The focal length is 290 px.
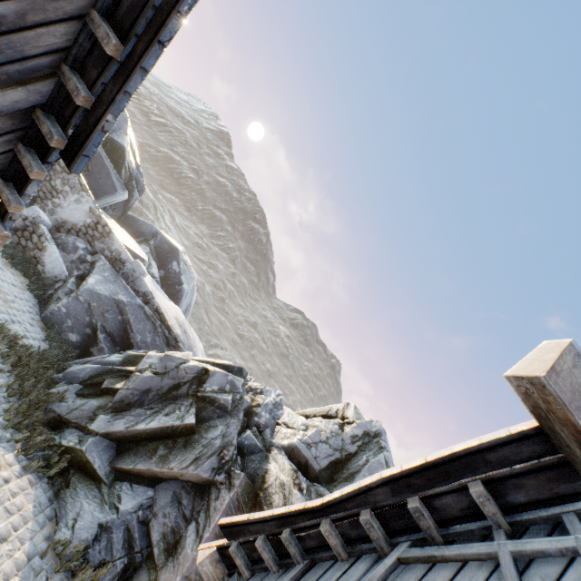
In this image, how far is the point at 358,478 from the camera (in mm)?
7602

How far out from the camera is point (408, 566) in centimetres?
196

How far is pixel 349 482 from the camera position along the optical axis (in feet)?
24.8

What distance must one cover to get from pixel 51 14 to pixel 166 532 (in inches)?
329

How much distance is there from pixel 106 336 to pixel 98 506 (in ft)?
18.9

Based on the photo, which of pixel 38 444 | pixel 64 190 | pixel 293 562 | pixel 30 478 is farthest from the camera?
pixel 64 190

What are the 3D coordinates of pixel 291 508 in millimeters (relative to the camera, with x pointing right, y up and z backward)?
(12, -1930, -2568)

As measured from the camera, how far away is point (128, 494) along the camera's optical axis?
21.2ft

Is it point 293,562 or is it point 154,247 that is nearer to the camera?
point 293,562

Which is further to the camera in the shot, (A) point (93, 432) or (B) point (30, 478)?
(A) point (93, 432)

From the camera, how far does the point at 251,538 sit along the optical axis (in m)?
2.79

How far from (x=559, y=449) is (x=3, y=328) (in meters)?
10.00

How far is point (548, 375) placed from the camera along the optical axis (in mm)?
1525

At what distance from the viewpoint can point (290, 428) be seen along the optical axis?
8680mm

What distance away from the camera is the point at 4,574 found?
425 cm

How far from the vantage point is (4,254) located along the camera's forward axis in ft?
30.2

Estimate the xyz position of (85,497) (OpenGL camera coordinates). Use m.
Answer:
(-4.26, -4.32, -6.04)

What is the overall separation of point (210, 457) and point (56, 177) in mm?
12797

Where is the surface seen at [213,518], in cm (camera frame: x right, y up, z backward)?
(-164, -488, -621)

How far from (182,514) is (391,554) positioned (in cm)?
641

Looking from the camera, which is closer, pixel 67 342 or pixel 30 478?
pixel 30 478

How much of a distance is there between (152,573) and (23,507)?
279 centimetres

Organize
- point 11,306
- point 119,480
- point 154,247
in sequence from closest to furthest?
point 119,480 → point 11,306 → point 154,247
